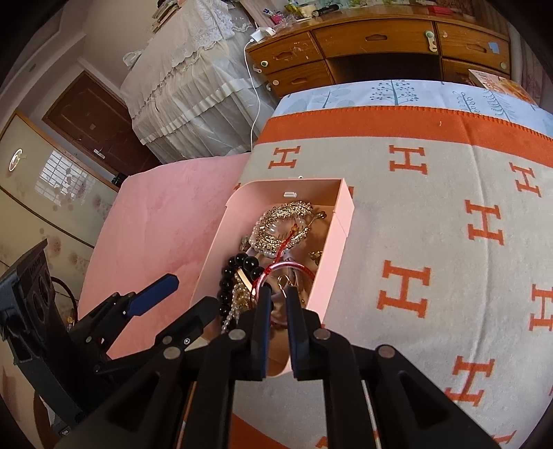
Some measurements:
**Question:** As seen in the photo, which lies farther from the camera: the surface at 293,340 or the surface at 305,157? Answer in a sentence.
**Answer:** Of the surface at 293,340 and the surface at 305,157, the one with the larger depth is the surface at 305,157.

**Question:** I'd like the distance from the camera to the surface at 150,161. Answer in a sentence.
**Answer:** From where the picture was taken, the surface at 150,161 is about 2.550 meters away.

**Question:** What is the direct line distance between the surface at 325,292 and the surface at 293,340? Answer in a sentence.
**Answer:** The distance of the surface at 325,292 from the surface at 293,340 is about 0.101 meters.

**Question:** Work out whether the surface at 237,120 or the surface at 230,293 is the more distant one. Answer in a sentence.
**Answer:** Of the surface at 237,120 and the surface at 230,293, the more remote from the camera is the surface at 237,120.

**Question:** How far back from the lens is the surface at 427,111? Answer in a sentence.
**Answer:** The surface at 427,111 has a depth from the camera of 0.205 meters.

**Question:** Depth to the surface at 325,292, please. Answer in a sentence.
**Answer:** The estimated depth of the surface at 325,292 from the camera is 0.171 meters.

